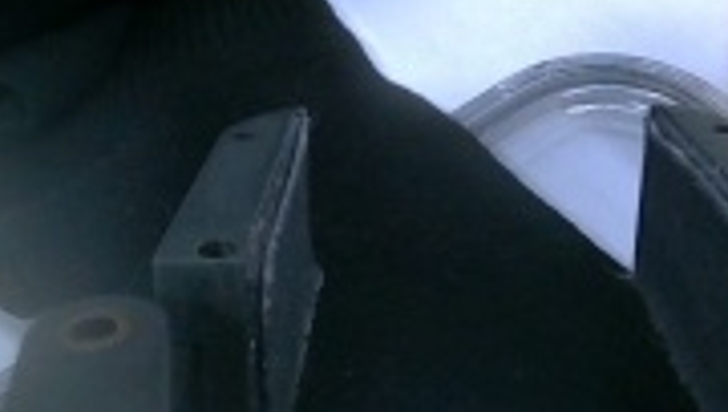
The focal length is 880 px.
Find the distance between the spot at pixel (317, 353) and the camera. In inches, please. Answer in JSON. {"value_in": 4.8}
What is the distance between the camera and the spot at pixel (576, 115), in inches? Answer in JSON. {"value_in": 6.6}
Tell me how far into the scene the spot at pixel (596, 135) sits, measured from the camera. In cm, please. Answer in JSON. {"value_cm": 16.5}
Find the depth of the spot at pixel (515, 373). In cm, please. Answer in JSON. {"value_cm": 11.1}
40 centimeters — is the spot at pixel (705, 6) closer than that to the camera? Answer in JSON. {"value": true}
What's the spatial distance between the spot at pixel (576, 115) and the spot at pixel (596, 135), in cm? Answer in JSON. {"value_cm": 0.6}
